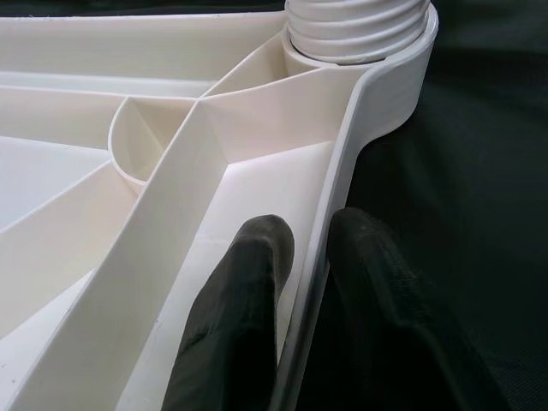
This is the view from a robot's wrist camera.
Tell me how far into the scene pixel (273, 146) sits, measured from the camera. Give it in centimetres. Round it.
about 16 centimeters
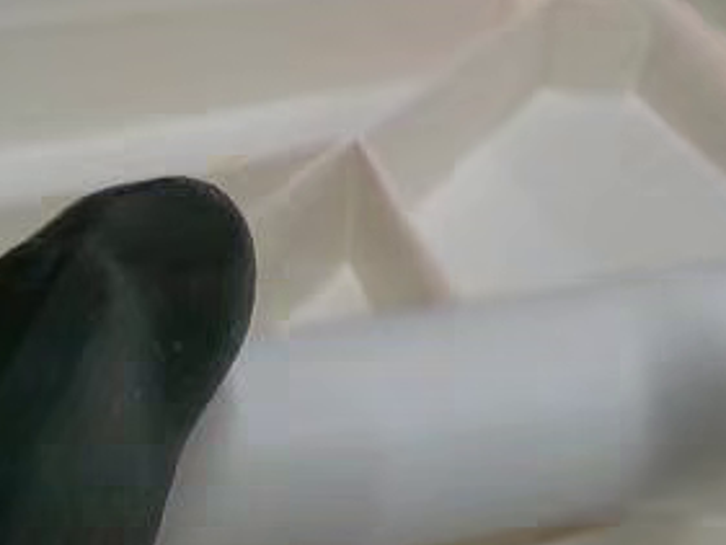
Tell me how far into the scene pixel (122, 494) sits, measured from the camera. Give it in centimetres. Round it.
about 8 centimeters
